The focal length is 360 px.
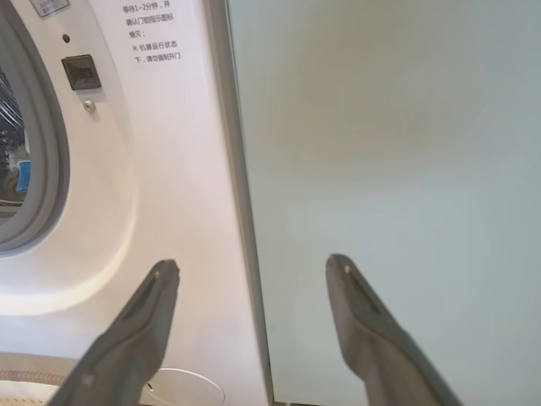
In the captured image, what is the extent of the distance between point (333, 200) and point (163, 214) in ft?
0.424

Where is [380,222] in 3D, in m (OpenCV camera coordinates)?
(0.078, 0.015, 0.262)

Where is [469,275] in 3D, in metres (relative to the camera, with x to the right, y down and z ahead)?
(0.154, 0.057, 0.284)

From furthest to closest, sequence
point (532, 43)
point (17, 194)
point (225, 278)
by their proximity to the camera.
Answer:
point (17, 194), point (225, 278), point (532, 43)

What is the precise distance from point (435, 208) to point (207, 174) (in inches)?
6.26

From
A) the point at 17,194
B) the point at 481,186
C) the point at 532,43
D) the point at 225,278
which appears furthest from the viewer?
the point at 17,194

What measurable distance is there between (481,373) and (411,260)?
177mm

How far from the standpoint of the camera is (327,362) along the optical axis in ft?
1.204

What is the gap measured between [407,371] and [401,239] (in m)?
0.213

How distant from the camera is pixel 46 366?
1.484 feet

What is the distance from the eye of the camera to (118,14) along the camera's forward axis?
0.646 feet

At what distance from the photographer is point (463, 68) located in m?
0.200

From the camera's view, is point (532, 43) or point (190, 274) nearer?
point (532, 43)

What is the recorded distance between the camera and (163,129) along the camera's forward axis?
0.770 ft

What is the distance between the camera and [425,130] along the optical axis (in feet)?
0.725

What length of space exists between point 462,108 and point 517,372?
0.951 ft

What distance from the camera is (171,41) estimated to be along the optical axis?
20.3 cm

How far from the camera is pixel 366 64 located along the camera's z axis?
0.203 meters

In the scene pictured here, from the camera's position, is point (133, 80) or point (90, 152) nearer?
point (133, 80)

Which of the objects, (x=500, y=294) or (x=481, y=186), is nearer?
(x=481, y=186)

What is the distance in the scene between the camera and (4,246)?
13.72 inches

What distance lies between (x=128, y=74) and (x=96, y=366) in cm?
19.2

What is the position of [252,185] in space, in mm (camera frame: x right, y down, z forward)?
(-14, -12, 253)
